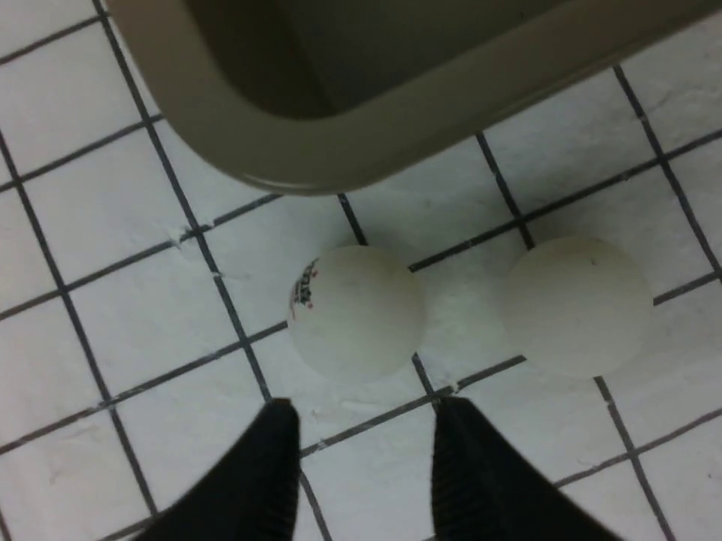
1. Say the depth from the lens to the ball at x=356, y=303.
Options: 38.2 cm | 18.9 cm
18.9 cm
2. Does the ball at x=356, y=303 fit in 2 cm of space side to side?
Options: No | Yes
No
